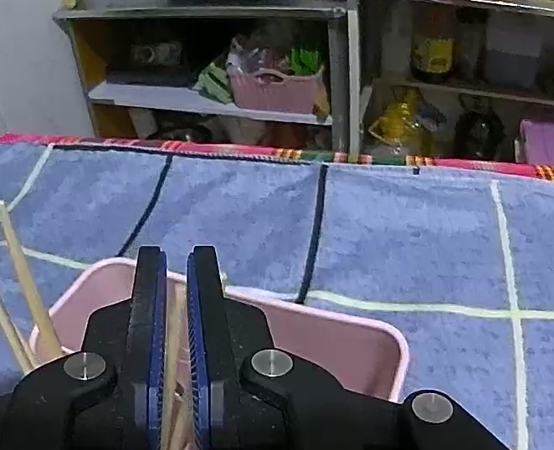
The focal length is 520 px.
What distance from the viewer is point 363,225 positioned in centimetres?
44.1

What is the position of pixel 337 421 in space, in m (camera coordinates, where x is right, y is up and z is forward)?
(0.010, -0.029, 0.073)

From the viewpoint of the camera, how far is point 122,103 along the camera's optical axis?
1307 mm

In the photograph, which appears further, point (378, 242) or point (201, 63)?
point (201, 63)

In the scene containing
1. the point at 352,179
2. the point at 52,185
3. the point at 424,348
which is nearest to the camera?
the point at 424,348

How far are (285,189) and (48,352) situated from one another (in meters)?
0.306

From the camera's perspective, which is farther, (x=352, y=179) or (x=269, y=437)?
(x=352, y=179)

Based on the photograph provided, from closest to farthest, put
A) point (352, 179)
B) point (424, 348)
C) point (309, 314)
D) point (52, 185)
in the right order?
1. point (309, 314)
2. point (424, 348)
3. point (352, 179)
4. point (52, 185)

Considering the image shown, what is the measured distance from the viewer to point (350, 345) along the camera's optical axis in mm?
211

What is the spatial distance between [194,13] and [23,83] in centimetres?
46.8

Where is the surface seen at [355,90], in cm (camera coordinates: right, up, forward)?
(18.0, 29.1, 111.6)

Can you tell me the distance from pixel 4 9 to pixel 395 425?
123.1 centimetres

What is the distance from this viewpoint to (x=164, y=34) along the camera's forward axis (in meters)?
1.277

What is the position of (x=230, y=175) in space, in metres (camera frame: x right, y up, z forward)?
(-0.045, 0.049, 0.501)

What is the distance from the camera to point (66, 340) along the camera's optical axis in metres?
0.214

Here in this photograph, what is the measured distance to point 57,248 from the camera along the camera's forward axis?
44.2cm

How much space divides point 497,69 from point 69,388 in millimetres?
1404

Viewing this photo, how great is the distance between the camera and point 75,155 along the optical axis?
543mm

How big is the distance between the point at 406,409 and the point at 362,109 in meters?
1.217

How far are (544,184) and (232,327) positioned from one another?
1.462 ft

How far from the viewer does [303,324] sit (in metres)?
0.215

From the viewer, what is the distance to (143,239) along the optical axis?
44.8cm

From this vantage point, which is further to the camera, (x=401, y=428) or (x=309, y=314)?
(x=309, y=314)
